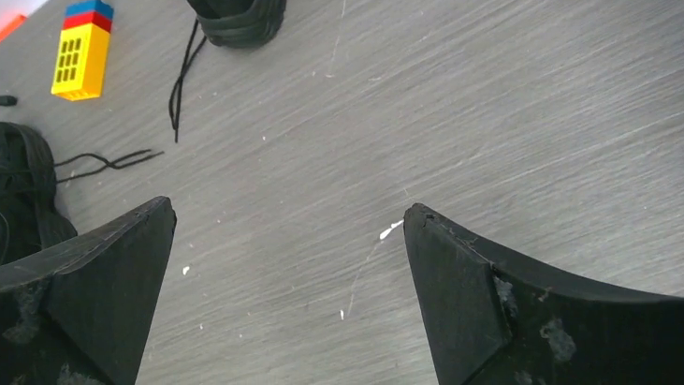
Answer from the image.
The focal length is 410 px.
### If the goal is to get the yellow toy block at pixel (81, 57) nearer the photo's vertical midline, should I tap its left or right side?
left

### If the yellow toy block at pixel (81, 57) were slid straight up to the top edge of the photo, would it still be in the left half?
yes

